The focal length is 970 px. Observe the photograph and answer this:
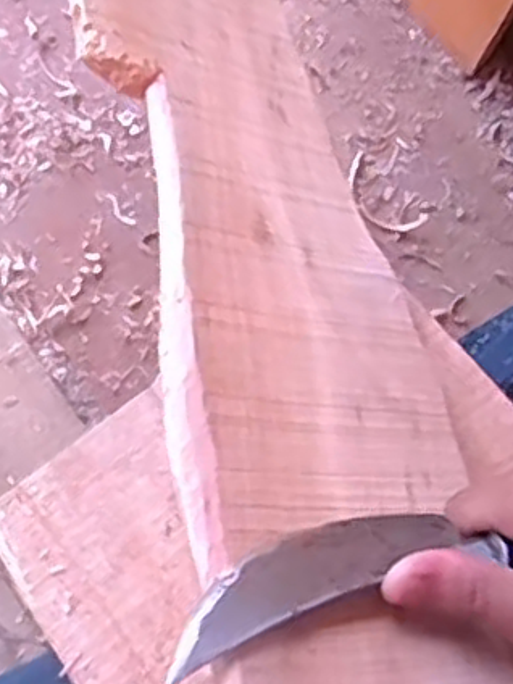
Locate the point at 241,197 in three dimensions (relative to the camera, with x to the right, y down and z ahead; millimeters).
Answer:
(-6, -58, 385)

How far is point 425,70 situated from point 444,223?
107mm

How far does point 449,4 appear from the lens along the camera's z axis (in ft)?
2.01

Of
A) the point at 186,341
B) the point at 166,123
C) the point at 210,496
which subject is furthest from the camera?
the point at 166,123

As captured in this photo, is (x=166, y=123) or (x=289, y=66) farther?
(x=289, y=66)

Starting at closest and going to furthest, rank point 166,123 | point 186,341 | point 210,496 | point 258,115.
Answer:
point 210,496, point 186,341, point 166,123, point 258,115

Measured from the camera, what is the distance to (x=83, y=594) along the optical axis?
0.37 meters

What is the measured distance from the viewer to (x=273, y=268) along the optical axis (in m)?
0.37

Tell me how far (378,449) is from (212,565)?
89mm

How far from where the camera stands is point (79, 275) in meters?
0.60

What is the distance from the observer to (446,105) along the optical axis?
63.5cm

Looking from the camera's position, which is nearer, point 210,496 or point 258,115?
point 210,496

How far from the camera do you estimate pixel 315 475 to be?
12.67 inches

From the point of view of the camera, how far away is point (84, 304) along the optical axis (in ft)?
1.97

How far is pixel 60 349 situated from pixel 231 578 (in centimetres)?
33.9

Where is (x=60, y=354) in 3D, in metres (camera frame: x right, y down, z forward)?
(-0.120, 0.007, 0.591)

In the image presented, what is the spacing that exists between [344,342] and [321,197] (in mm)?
79

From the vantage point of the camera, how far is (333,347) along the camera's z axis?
363 millimetres

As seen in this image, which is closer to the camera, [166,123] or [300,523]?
[300,523]

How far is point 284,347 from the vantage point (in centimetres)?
34.8

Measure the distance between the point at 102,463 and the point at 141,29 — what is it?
7.30 inches

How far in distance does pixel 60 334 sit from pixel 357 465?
0.30 m

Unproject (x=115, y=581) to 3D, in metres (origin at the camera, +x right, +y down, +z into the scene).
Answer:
(-0.054, 0.091, 0.371)
